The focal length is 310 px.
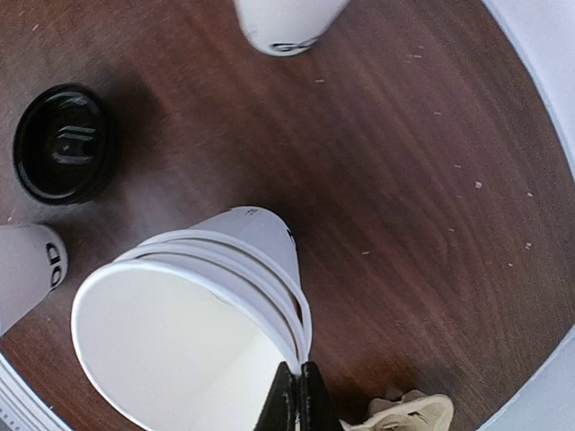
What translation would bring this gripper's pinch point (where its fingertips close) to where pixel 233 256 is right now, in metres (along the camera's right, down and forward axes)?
(-0.020, -0.041, 0.003)

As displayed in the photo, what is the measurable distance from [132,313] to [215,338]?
0.173 ft

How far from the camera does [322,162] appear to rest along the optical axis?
0.790 ft

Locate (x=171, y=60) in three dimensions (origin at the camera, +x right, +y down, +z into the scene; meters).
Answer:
(-0.099, -0.126, 0.216)

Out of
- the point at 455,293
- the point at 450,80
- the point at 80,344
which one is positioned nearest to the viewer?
the point at 80,344

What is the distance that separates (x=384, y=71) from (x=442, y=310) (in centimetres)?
23.5

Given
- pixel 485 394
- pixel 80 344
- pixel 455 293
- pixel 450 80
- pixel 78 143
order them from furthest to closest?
1. pixel 485 394
2. pixel 455 293
3. pixel 450 80
4. pixel 78 143
5. pixel 80 344

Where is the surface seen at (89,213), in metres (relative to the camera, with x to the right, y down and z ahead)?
(-0.173, 0.000, 0.221)

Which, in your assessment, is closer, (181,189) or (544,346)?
(181,189)

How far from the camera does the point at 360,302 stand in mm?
259

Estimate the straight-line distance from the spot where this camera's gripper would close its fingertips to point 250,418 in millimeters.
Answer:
35

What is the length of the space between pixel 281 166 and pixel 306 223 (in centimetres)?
4.9

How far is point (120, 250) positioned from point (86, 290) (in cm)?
16.5

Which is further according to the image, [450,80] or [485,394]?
[485,394]

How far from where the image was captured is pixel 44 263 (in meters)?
0.181

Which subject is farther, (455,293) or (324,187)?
(455,293)

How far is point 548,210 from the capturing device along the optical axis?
11.05 inches

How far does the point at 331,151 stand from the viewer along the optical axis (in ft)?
0.790

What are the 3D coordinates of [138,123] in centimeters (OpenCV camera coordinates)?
(-12.4, -7.3, 21.9)

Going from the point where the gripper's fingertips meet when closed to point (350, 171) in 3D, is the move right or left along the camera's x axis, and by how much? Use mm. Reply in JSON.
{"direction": "right", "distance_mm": 46}

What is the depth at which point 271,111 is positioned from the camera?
232 mm

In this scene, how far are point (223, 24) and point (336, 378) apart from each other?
33.8 cm

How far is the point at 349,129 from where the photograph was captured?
241 millimetres

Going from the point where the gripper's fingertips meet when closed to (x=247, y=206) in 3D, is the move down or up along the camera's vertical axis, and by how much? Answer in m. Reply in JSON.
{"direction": "up", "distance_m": 0.059}

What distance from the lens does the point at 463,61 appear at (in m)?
0.247

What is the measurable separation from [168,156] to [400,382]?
31.5 cm

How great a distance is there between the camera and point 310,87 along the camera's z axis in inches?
9.17
